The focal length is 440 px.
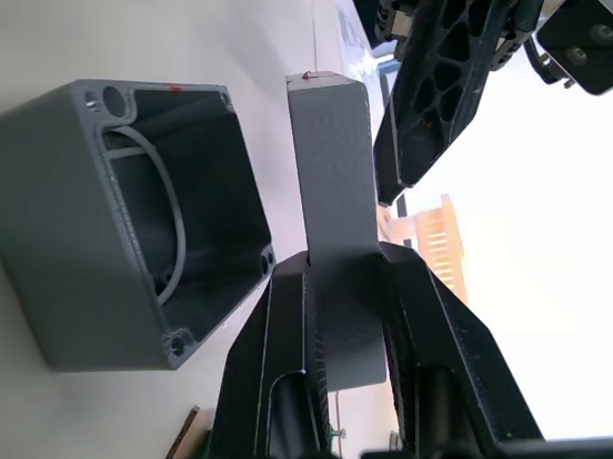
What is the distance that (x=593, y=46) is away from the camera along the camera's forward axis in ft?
0.581

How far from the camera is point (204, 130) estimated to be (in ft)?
0.492

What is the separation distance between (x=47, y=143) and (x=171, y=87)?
37 mm

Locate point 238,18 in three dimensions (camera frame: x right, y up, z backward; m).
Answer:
(-0.042, 0.129, -0.261)

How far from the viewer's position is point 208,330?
0.365ft

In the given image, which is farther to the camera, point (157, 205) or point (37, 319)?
point (157, 205)

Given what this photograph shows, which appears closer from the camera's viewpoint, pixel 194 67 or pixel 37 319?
pixel 37 319

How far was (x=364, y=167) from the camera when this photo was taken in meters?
0.090

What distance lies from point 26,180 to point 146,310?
0.039 meters

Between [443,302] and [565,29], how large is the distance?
169 millimetres

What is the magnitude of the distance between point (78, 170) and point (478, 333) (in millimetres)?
83

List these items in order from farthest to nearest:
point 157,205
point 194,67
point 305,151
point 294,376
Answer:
point 194,67
point 157,205
point 305,151
point 294,376

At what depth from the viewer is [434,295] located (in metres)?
0.075

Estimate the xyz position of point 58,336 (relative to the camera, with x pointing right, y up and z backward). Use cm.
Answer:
(-6.1, -2.7, -10.4)

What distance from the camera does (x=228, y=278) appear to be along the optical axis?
154 mm

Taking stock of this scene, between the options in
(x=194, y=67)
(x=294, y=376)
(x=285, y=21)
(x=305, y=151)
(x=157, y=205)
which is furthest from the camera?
(x=285, y=21)

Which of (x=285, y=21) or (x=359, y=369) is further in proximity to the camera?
(x=285, y=21)

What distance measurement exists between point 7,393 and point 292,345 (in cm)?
7.5

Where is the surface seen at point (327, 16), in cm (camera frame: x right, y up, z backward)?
(2.5, 25.7, -51.9)

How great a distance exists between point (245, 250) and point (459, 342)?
0.346 ft

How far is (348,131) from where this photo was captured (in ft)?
0.289

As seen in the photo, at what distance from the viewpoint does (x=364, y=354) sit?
0.326 ft

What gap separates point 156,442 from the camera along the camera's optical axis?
141 millimetres
